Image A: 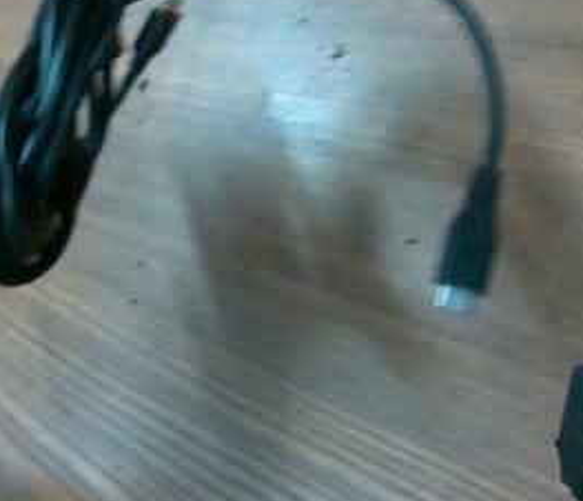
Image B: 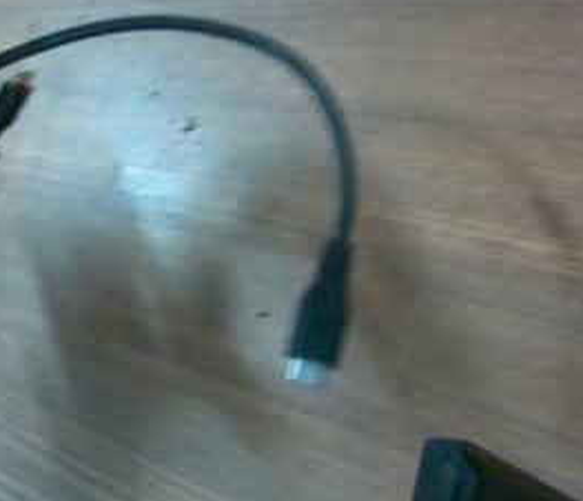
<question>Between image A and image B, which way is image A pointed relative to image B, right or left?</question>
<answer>Left.</answer>
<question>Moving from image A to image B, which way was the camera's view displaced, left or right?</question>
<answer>Right.</answer>
